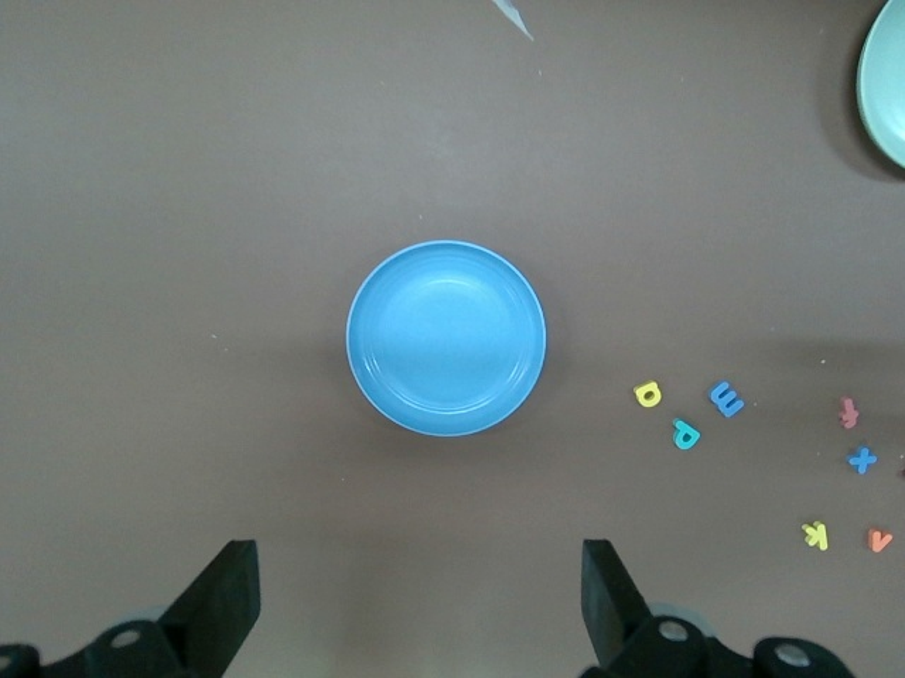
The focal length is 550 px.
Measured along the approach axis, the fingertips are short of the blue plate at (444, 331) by 0.40 meters.
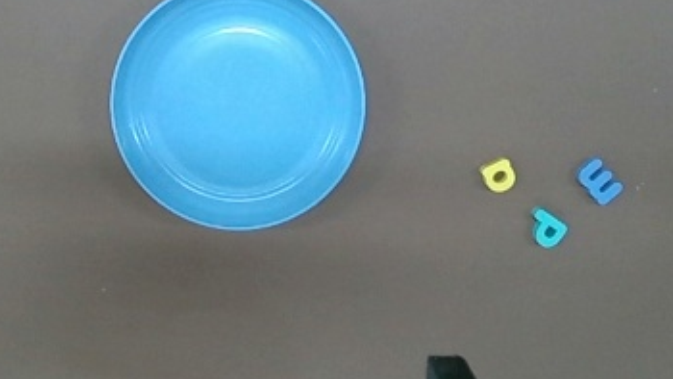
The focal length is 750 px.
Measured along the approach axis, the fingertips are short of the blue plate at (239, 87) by 0.44 meters.
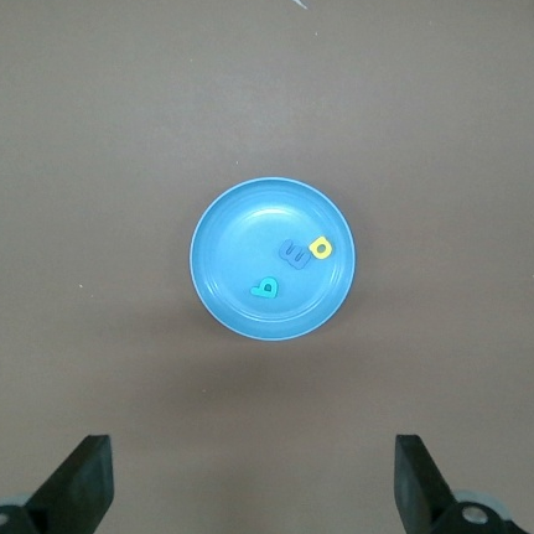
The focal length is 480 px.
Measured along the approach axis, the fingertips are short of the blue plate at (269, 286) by 0.44 meters.
